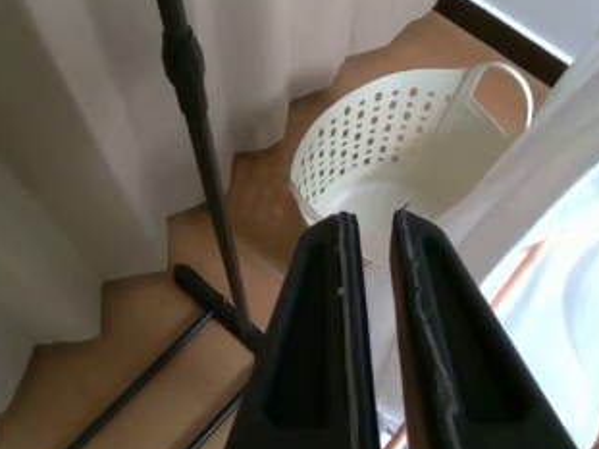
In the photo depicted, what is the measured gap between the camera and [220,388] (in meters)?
1.194

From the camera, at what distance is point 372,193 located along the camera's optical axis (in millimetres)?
1323

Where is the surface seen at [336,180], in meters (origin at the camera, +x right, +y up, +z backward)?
(0.076, 0.090, -1.283)

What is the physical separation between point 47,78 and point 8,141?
110 millimetres

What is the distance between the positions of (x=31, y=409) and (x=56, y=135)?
0.606 meters

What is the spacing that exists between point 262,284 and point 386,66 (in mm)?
605

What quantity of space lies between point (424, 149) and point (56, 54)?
73.5cm

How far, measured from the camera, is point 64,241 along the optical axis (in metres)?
1.071

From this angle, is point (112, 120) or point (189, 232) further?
point (189, 232)

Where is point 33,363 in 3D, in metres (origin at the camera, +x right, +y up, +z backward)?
(-0.526, -0.276, -1.234)

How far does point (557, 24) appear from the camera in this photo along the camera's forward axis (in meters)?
1.367

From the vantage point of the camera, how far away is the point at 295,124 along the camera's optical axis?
1429mm

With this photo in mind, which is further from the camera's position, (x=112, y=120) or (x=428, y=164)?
(x=428, y=164)

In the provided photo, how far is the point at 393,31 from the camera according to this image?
58.30 inches

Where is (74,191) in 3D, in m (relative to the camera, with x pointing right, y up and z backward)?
(-0.349, 0.050, -0.984)

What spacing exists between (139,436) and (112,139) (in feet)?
1.859

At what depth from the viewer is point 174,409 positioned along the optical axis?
46.44 inches

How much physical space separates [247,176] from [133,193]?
0.374m

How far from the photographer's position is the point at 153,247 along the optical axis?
4.026ft

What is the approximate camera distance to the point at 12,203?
0.892m

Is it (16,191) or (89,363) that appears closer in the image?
(16,191)
